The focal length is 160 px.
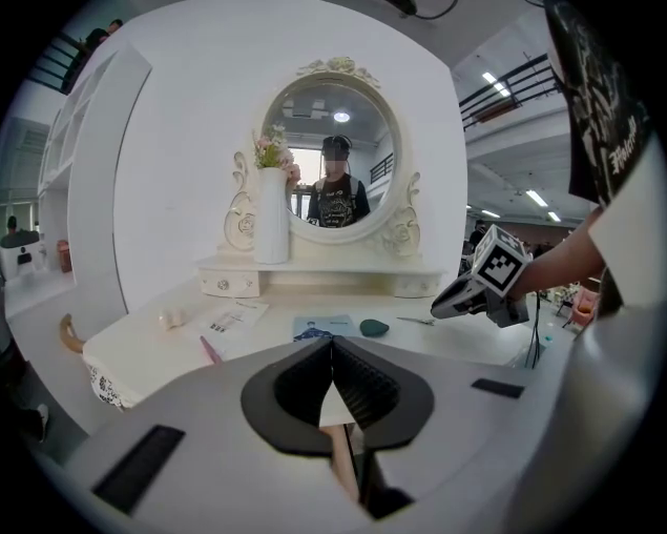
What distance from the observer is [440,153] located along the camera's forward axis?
500 millimetres

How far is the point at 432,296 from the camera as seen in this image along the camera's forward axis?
47.2 cm

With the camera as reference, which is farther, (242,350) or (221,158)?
(221,158)

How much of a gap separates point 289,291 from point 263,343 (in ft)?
0.72

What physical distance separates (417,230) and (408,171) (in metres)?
0.21

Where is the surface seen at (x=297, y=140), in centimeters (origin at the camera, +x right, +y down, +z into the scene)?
(-11.5, -41.2, 42.4)

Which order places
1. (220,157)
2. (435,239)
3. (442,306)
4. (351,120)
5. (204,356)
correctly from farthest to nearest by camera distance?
(435,239), (351,120), (220,157), (442,306), (204,356)

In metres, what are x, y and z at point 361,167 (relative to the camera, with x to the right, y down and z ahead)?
(0.097, -0.338, 0.481)

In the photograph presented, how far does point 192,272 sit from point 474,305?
2.563ft

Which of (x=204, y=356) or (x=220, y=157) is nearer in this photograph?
(x=204, y=356)

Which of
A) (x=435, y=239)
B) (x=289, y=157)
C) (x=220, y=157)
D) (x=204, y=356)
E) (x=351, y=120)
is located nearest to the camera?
(x=204, y=356)

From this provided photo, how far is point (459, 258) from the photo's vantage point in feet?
2.11

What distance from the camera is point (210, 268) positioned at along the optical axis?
0.34 metres

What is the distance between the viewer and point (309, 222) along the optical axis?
1.569 ft

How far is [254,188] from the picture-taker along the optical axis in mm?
408

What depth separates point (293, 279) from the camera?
19.65 inches

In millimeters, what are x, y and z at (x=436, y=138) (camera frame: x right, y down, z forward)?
(434, -537, 480)

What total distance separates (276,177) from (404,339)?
1.493 feet

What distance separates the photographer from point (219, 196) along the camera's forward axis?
16.13 inches

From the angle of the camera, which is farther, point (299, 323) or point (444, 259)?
point (444, 259)

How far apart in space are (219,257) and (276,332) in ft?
1.06

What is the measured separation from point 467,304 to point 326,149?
56.8 centimetres

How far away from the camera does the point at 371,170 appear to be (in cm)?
48.7
